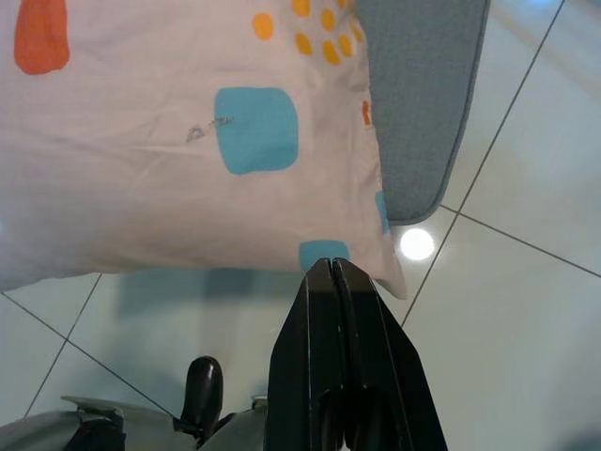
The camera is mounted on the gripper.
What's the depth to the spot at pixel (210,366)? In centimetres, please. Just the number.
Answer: 70.7
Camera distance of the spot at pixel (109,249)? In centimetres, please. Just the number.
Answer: 23.5
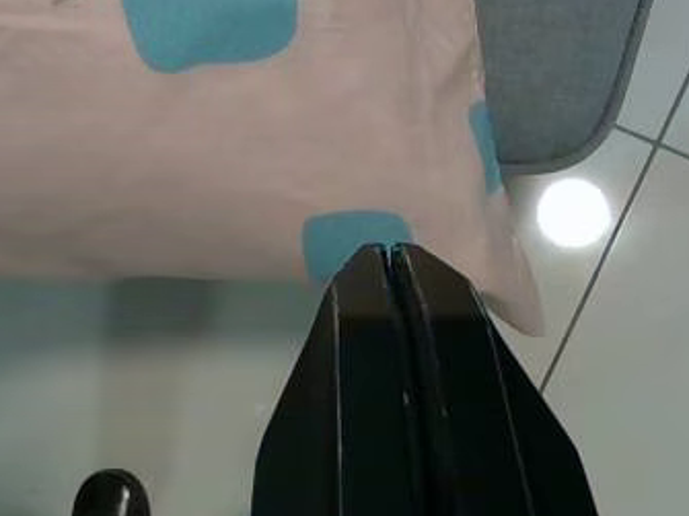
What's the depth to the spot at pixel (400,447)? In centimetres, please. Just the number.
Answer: 7.7
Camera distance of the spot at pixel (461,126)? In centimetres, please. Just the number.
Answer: 23.2
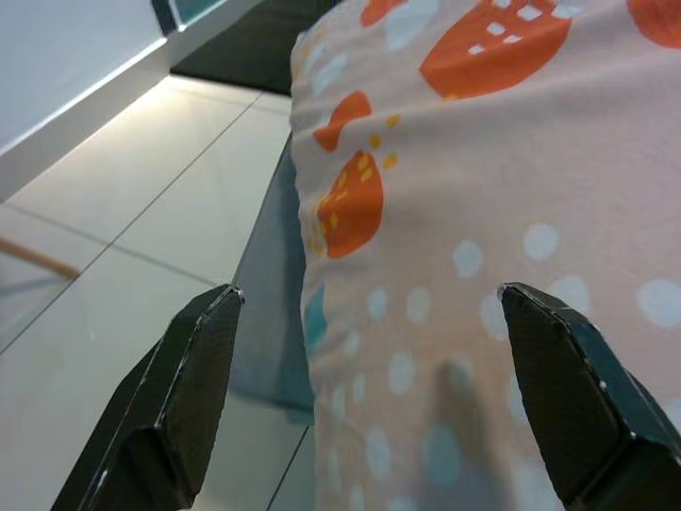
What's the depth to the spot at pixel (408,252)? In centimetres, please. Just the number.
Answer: 19.4
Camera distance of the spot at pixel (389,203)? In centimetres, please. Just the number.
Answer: 21.1
